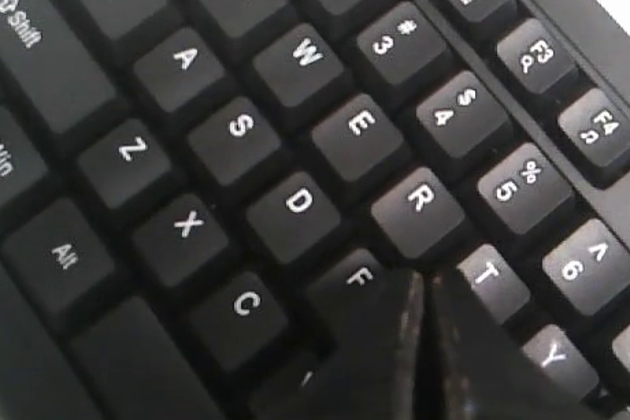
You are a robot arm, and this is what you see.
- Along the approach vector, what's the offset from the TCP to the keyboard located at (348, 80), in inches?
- The keyboard located at (348, 80): 1.3 inches.
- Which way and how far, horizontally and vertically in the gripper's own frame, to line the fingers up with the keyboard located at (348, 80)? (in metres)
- You'd move 0.015 metres to the left and 0.042 metres up.
